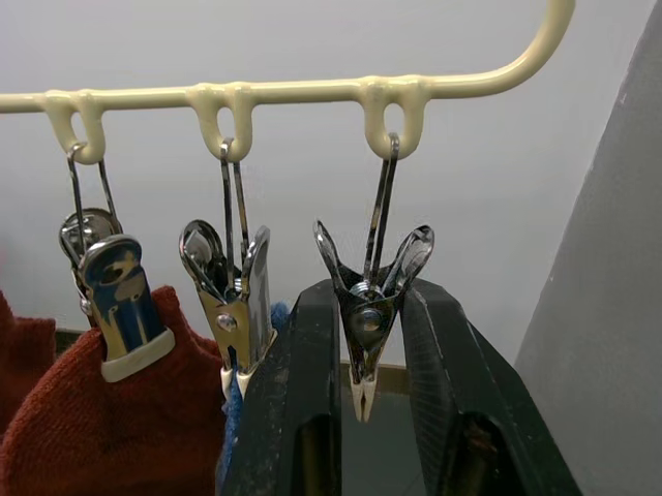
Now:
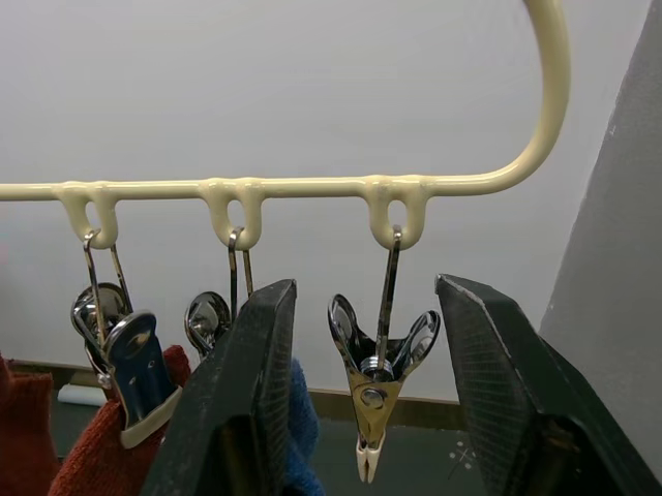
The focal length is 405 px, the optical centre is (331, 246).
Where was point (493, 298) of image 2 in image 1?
on the gripper
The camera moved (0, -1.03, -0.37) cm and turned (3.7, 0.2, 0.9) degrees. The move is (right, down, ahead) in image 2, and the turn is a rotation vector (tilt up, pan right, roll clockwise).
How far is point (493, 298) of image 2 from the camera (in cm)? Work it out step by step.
Match in image 1: it moves with the camera, so can't triangulate
Depth ≈ 8.0 cm
